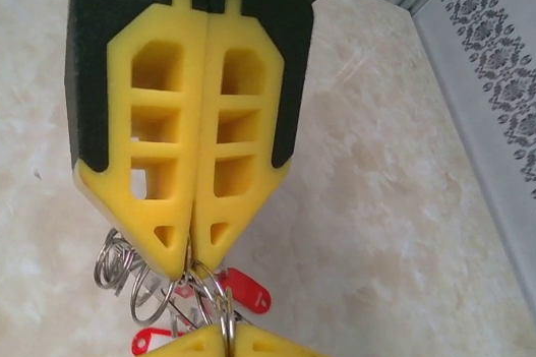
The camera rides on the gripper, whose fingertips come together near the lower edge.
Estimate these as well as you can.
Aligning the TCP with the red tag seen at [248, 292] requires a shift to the right.
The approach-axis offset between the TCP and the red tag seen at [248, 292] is 17.8 cm.
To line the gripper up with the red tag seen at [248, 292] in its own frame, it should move 1.4 cm to the right and 13.0 cm down.
